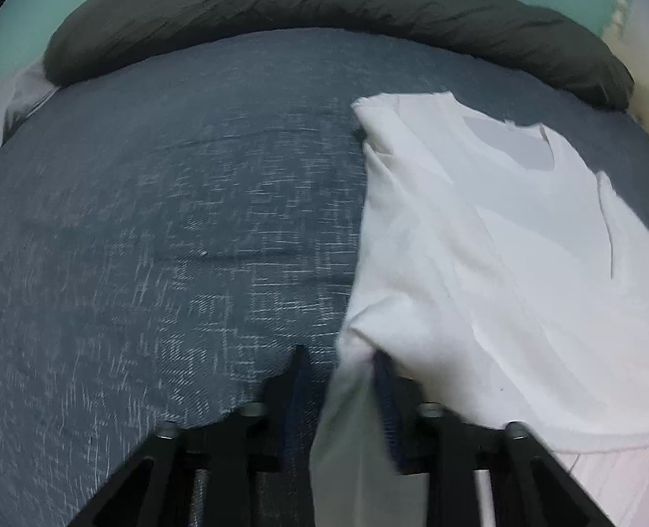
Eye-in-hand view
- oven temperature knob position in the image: Not in this picture.
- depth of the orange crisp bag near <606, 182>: Orange crisp bag not found.
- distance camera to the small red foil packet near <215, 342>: Not in this picture.
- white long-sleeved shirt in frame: Y.
